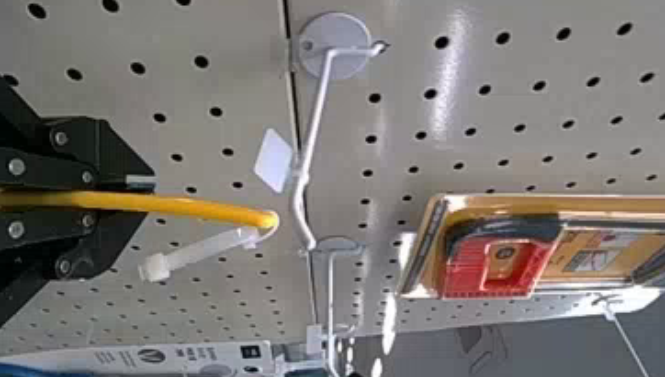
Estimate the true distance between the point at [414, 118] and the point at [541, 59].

Roughly 6.8 centimetres

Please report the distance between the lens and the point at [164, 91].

Roughly 19.0 centimetres

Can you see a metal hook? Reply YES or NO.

YES

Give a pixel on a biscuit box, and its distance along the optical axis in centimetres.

I don't see a biscuit box.

